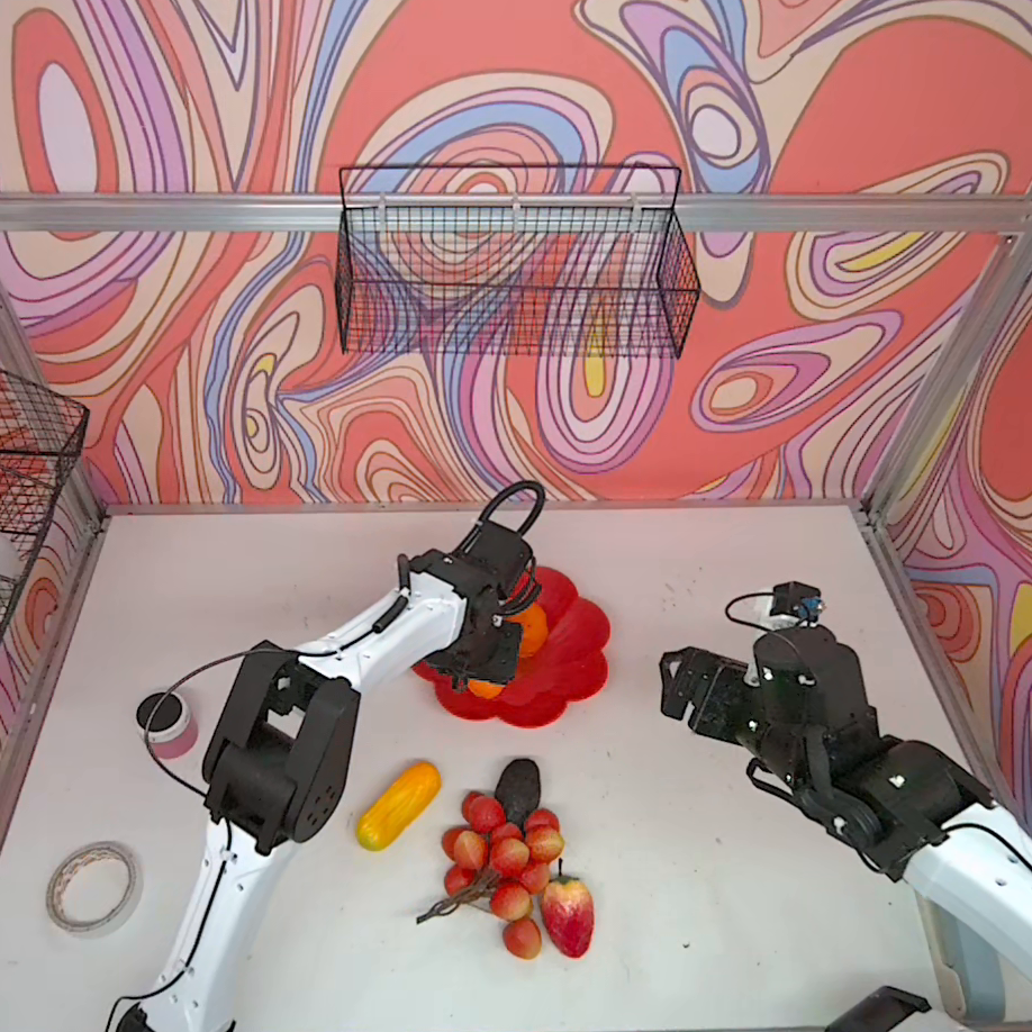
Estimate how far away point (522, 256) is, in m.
0.993
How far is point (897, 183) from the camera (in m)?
0.930
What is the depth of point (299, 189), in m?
0.931
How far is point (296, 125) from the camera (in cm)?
88.4
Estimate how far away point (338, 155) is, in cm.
90.2
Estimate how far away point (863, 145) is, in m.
0.913
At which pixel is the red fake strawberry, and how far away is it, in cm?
(568, 906), 81.7 cm
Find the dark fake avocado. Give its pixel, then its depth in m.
(518, 787), 0.906 m
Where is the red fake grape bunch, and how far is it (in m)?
(495, 862), 0.811 m
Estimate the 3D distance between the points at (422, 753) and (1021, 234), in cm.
90.6
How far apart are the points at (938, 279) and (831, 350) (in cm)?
14.0
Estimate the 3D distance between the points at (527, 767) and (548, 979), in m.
0.217
